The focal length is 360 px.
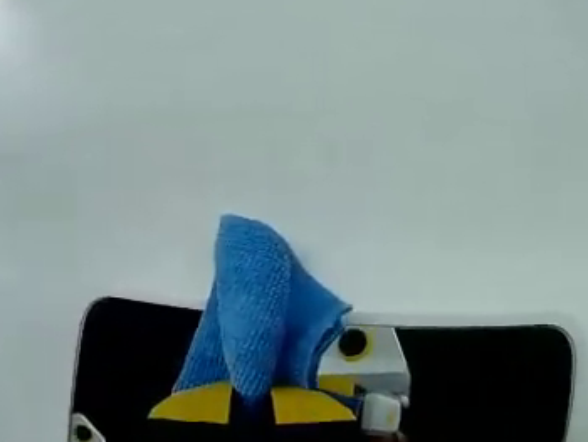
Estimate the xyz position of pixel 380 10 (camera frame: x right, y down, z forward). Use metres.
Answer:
(0.061, -0.133, 0.194)

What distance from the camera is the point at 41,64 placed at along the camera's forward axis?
10.05 inches

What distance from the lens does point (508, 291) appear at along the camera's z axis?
0.130 m

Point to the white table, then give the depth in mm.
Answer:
(346,69), 181 mm

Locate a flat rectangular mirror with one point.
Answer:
[481, 397]

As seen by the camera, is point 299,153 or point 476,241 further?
point 299,153

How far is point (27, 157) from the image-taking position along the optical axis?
0.209 meters

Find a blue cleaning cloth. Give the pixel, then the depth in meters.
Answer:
[257, 305], 0.111 meters

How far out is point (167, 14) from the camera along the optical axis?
233mm

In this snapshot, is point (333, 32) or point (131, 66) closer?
point (333, 32)

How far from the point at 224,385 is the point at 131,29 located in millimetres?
272

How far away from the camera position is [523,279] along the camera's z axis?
130 millimetres

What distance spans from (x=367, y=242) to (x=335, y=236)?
0.014m

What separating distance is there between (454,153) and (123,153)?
7.08 inches

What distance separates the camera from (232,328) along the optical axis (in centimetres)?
10.7

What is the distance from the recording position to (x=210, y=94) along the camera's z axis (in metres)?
0.191

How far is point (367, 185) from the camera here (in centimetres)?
15.6

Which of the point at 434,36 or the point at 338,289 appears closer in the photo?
the point at 338,289

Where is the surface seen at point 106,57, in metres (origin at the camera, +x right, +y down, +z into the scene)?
(-0.142, -0.131, 0.228)

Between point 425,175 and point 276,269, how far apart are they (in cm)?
8.4
